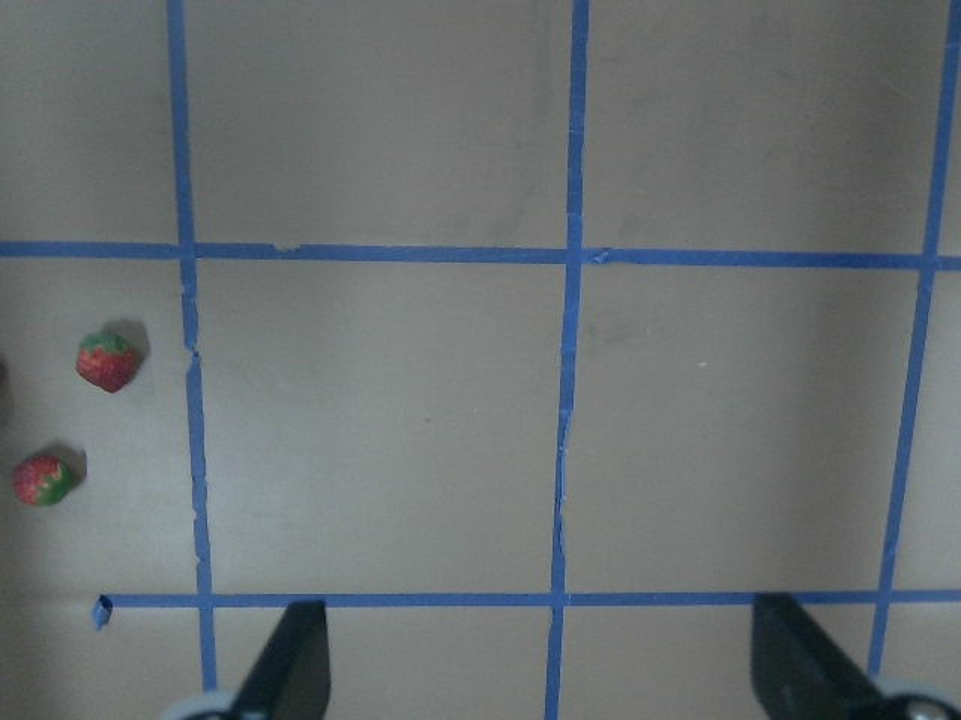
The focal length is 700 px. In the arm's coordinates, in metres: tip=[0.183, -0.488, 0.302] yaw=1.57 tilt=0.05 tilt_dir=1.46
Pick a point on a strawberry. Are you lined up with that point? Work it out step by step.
Strawberry: pixel (108, 363)
Going straight down, the gripper lands at: (482, 401)
Gap right in the picture ≈ -0.224 m
Gap up in the picture ≈ 0.035 m
Picture right, in the arm's axes = (cos(yaw), sin(yaw)) = (cos(1.57), sin(1.57)) = (0.001, 1.000)
Picture up, in the arm's axes = (-sin(yaw), cos(yaw)) = (-1.000, 0.001)
Move = gap right * picture right + gap up * picture up = -0.224 * (0.001, 1.000) + 0.035 * (-1.000, 0.001) = (-0.035, -0.224) m
New position = tip + move = (0.183, -0.488) + (-0.035, -0.224) = (0.148, -0.712) m
Length of the move = sqrt((-0.035)^2 + (-0.224)^2) = 0.227 m
Lined up (within 0.02 m)? 0.227 >= 0.02, so no
